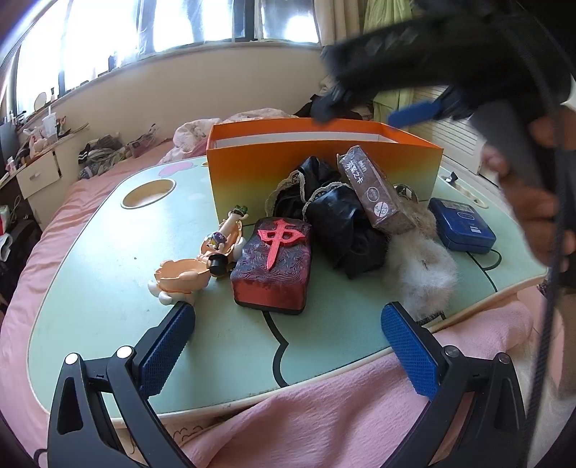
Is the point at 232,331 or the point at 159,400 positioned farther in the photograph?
the point at 232,331

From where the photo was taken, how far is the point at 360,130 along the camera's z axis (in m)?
0.265

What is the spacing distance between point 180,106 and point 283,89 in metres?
0.632

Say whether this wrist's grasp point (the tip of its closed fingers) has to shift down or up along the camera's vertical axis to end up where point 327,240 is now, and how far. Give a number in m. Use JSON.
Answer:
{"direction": "up", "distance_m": 0.034}

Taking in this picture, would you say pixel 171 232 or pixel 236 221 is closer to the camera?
pixel 236 221

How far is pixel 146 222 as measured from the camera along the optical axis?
7.72 inches

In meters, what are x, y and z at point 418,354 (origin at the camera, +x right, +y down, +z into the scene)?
(0.051, 0.044, 0.065)

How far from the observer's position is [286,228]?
130 millimetres

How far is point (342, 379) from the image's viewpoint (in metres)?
0.084

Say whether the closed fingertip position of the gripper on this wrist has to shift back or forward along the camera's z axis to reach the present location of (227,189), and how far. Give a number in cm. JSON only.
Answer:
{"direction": "forward", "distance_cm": 2.7}

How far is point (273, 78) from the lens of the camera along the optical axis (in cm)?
104.7

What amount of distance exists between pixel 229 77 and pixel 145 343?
54.64 inches

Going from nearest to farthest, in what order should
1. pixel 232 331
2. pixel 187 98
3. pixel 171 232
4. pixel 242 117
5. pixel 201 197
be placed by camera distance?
1. pixel 232 331
2. pixel 171 232
3. pixel 201 197
4. pixel 242 117
5. pixel 187 98

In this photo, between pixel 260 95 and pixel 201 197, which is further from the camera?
pixel 260 95

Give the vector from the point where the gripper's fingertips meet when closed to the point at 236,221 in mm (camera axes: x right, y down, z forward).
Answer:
(-32, -47, 10)

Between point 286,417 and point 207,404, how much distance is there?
1.41 inches

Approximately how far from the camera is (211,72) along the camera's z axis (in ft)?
3.153

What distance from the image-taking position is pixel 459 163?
0.797 metres

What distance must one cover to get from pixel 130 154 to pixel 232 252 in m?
1.337

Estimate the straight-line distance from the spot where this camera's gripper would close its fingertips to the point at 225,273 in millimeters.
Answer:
41

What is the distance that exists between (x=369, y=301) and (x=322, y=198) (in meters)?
0.069

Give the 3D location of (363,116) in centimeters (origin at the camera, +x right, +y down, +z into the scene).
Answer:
(44.6, -70.6, 106.8)

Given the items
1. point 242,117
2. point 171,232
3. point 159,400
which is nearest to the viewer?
point 159,400

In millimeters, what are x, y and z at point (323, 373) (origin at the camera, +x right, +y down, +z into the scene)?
(17, 62, 88)

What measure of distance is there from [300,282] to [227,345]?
5.0 centimetres

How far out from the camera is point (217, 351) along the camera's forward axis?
0.098 m

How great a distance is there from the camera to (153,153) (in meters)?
1.034
